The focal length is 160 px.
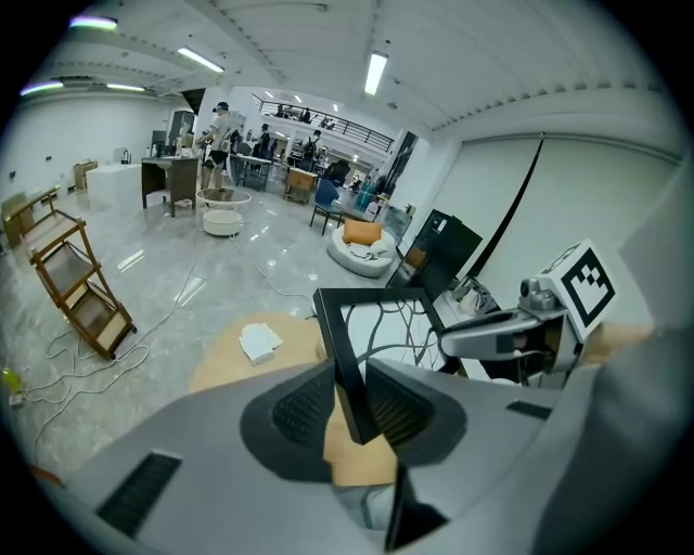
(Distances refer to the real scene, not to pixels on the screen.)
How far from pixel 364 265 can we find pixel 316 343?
1.419m

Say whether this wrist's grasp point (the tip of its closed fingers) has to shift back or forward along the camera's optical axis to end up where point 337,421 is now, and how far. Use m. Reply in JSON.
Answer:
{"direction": "forward", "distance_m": 0.248}

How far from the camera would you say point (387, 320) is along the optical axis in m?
0.138

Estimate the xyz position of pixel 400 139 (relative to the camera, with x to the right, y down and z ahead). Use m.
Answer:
(1.978, -5.068, 4.723)

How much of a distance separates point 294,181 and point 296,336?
3899 millimetres

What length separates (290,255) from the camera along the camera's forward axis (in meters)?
1.780

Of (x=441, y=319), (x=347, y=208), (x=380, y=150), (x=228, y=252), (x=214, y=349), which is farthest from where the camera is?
(x=380, y=150)

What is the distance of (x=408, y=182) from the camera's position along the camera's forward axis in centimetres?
384.7

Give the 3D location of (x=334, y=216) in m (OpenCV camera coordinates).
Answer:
(-0.264, -1.407, 3.554)

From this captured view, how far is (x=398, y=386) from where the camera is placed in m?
0.070

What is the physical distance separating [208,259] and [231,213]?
801 millimetres

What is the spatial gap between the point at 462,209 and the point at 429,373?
9.189ft

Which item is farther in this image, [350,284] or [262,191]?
[262,191]

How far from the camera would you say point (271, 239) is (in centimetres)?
192.3

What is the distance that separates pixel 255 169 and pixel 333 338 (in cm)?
512.1

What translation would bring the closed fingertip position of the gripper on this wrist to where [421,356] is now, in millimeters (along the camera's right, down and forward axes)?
(64, 21, 30)

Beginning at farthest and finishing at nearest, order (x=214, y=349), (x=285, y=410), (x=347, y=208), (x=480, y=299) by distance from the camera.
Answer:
(x=347, y=208) → (x=480, y=299) → (x=214, y=349) → (x=285, y=410)

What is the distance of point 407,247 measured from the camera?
119.25 inches

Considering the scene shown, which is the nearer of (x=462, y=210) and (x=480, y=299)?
(x=480, y=299)

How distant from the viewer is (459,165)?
2228 millimetres

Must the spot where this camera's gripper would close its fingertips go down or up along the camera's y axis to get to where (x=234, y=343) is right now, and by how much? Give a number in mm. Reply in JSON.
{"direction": "down", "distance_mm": 148}

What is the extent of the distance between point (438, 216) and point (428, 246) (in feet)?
0.950

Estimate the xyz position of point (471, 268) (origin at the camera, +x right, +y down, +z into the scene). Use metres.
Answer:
(1.465, -0.119, 1.646)

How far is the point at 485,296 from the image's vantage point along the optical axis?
1.253m

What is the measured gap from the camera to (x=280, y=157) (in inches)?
187.26

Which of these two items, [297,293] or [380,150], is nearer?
[297,293]

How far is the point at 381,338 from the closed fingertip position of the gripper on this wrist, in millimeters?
26
